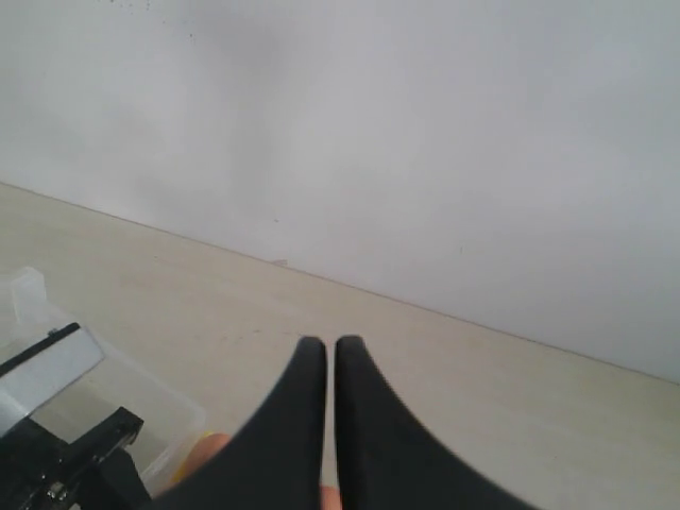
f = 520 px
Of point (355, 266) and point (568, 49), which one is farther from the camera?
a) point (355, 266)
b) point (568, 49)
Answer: a
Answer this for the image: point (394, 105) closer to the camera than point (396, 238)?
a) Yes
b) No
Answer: a
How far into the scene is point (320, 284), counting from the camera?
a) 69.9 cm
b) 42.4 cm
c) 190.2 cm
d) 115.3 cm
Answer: a
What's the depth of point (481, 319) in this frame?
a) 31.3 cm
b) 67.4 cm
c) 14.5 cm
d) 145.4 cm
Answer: b
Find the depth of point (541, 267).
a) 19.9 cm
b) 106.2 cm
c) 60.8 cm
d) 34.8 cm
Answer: c
